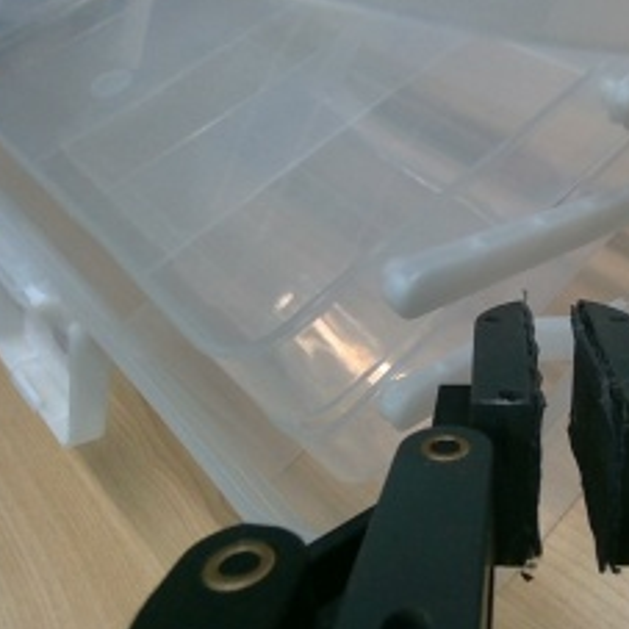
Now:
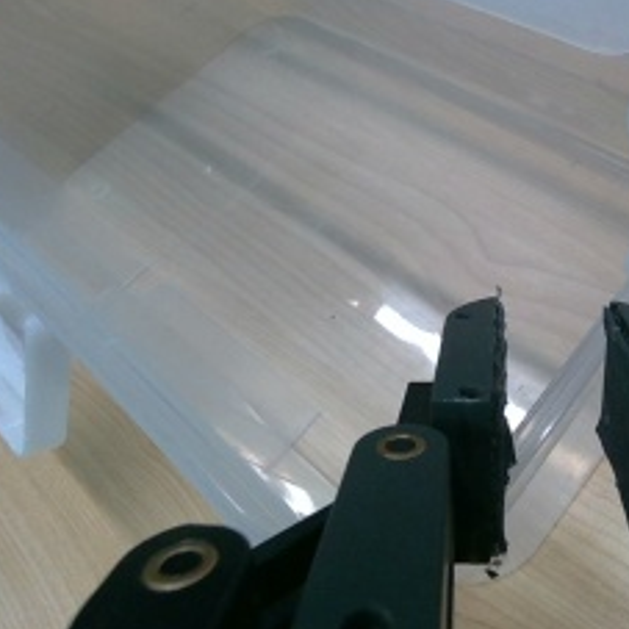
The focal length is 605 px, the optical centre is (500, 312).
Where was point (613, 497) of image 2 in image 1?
[587, 529]
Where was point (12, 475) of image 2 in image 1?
[18, 474]
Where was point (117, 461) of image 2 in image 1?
[122, 468]
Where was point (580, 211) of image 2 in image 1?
[572, 268]
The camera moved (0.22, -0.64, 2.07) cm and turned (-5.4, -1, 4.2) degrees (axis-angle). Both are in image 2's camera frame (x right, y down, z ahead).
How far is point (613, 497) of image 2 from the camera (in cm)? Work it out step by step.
Same point in image 1: (587, 529)
Lens distortion: small
Without the rotation = (587, 529) rotated by (5.4, 1, -4.2) degrees = (608, 460)
Shift in y = 460 − 497 = -37 px
Pixels from centre = 460 − 312 = 148 px
Depth = (focal length × move down − pixels from centre × move ahead) / shift = (605 × (-0.64) − 148 × 2.07) / (-37) = (-387.2 − 306.36) / (-37) = -693.56 / (-37) = 18.7 cm
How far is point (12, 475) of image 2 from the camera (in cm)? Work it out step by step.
Same point in image 1: (18, 474)
Lens distortion: small
Without the rotation = (18, 474) rotated by (5.4, 1, -4.2) degrees = (56, 445)
Shift in x = 56 − 12 = 44 px
Pixels from centre = 56 − 500 = -444 px
Depth = (focal length × move right − pixels from centre × move ahead) / shift = (605 × 0.22 − (-444) × 2.07) / 44 = (133.1 − (-919.08)) / 44 = 1052.18 / 44 = 23.9 cm
